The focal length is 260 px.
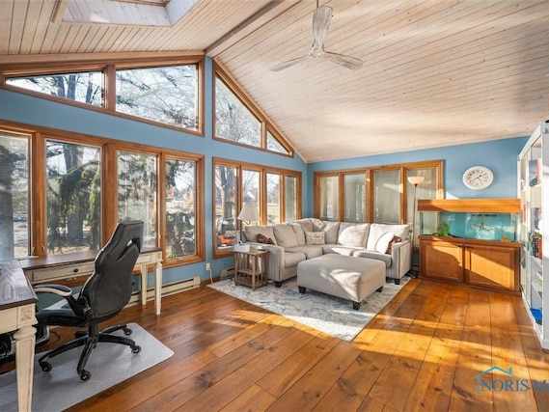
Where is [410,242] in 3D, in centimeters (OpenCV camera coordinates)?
(252, 68, 484)

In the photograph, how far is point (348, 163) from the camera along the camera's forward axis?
6.07 m

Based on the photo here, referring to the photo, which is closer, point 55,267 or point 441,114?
point 55,267

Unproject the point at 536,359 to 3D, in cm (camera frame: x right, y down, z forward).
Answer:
(221, 129, 222)

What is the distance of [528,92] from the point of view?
11.3 feet

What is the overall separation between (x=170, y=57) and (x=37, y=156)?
90.0 inches

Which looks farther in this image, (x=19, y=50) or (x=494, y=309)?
(x=494, y=309)

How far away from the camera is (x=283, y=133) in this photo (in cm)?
590

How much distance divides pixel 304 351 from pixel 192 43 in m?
4.29

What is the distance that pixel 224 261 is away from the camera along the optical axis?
15.1ft

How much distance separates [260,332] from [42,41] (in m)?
3.58

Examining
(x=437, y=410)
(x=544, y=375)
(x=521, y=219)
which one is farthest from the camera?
(x=521, y=219)

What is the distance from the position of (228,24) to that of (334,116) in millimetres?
2350

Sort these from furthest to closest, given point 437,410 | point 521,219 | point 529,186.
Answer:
point 521,219 → point 529,186 → point 437,410

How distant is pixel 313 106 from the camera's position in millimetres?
4767

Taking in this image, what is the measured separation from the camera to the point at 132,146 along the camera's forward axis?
11.4ft

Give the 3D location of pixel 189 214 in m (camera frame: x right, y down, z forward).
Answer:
(-1.40, 0.14, 4.23)

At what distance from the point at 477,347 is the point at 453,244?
224 centimetres

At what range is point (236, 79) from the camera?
4.88 m

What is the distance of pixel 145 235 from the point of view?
3.70 m

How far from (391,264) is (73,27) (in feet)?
16.6

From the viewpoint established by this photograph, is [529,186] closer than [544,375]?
No

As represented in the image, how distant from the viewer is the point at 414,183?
479 centimetres
